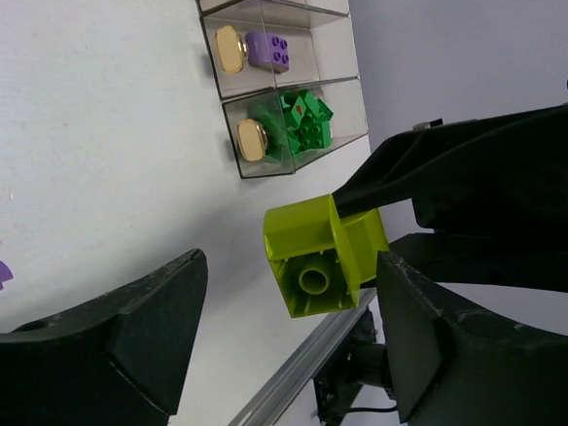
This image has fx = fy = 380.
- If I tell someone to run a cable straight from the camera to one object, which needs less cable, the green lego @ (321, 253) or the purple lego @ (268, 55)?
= the green lego
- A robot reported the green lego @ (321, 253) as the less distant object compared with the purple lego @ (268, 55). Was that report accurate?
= yes
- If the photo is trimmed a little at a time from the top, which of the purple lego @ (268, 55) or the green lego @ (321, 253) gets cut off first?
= the purple lego
